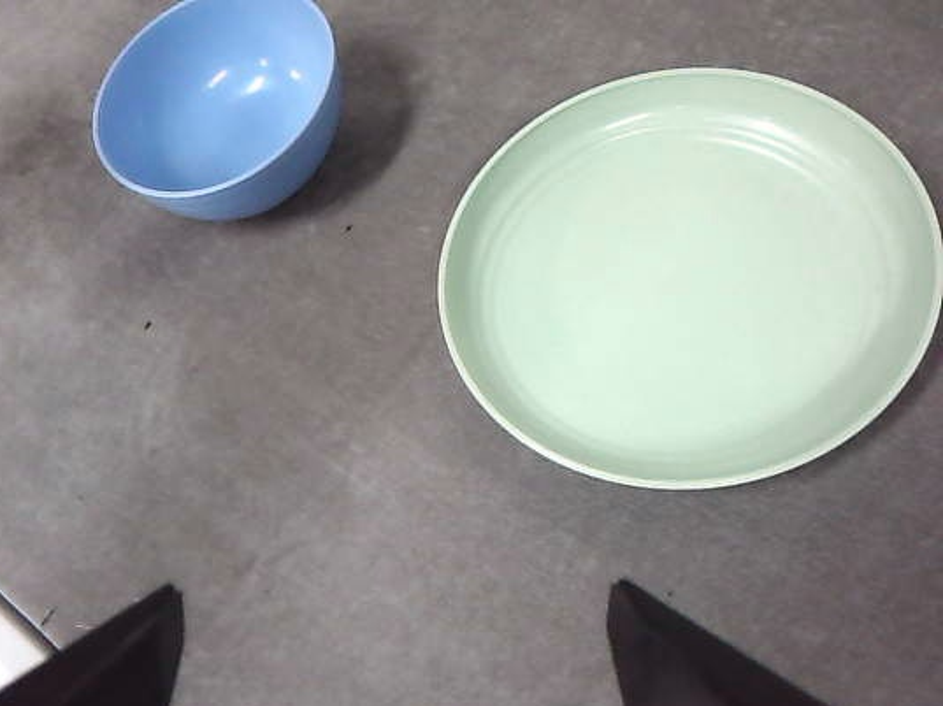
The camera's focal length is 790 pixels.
Question: up/down in my cam frame to face the bowl at [215, 115]
Reply in plain English.
Answer: Up.

Question: sideways + vertical offset from gripper axis to the plate at [691, 267]
Reply in plain English.
Answer: Move the gripper 5.2 inches right and 0.3 inches up.

Question: Please estimate how far the bowl at [215, 115] lies ahead of the gripper tips along its pointing axis. Reply in plain English.
Answer: 15.4 inches more.

Question: remaining end effector advance to the plate at [691, 267]? Reply in plain English.
Answer: That'd be 9.9 inches.

